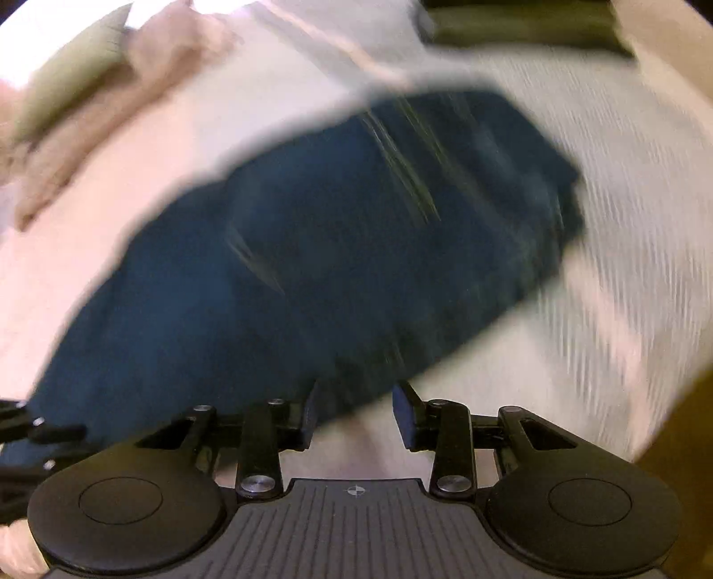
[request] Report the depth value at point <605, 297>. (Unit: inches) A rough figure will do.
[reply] Around 6 in.
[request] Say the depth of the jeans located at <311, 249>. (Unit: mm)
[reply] Around 208 mm.
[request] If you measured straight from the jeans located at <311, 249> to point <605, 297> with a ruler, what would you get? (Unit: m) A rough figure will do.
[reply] Around 0.20 m.
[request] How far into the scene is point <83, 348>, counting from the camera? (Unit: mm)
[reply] Around 250 mm.
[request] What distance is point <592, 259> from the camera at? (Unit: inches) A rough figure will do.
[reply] Around 7 in.
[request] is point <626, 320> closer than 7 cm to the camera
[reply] No.
